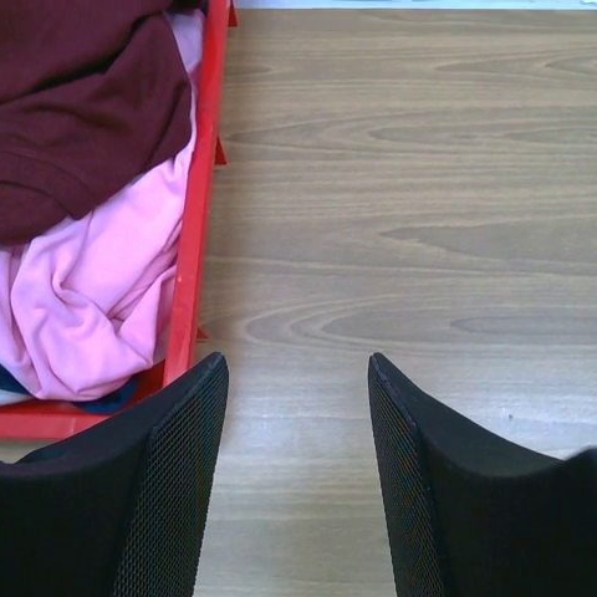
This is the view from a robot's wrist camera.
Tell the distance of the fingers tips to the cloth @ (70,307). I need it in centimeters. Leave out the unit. 20.2
